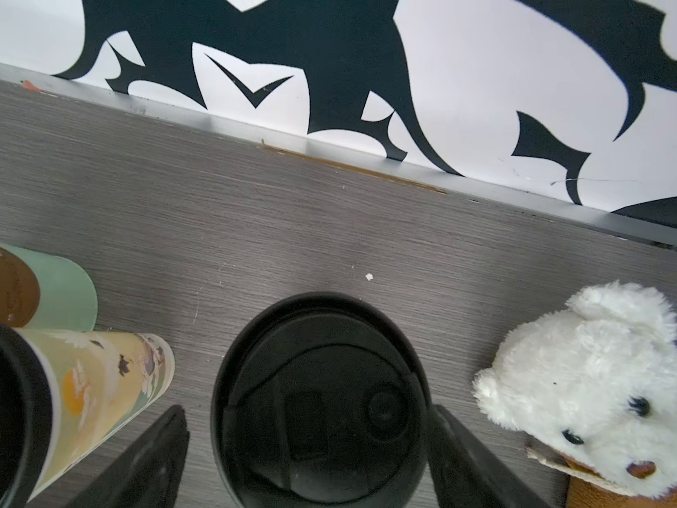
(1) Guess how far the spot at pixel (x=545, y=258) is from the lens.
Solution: roughly 13.6 in
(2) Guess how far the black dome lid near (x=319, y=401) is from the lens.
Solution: roughly 3.7 in
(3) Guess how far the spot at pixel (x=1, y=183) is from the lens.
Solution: roughly 10.6 in
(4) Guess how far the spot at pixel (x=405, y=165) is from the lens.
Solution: roughly 13.8 in
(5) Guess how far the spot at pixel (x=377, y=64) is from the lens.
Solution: roughly 9.5 in
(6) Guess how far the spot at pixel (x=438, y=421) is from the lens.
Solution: roughly 3.6 in
